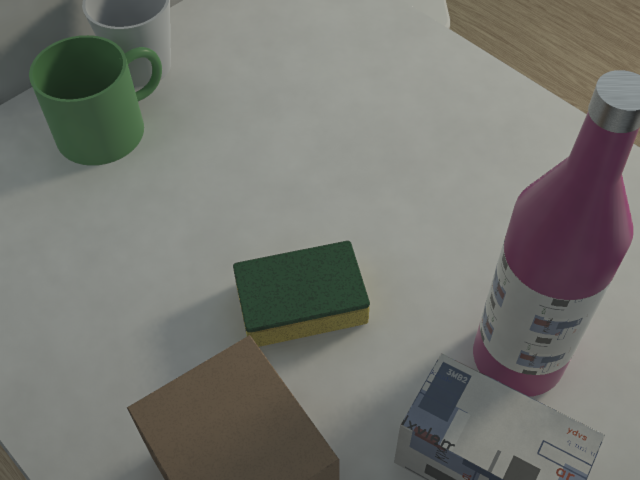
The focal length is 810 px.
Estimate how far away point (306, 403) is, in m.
0.651
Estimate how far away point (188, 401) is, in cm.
55.2
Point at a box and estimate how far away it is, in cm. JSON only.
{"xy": [489, 432], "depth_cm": 55.7}
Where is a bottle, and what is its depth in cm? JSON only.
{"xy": [562, 248], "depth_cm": 49.6}
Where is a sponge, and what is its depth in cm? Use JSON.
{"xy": [301, 293], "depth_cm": 67.1}
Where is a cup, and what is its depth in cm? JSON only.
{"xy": [134, 35], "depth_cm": 79.5}
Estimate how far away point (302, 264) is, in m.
0.688
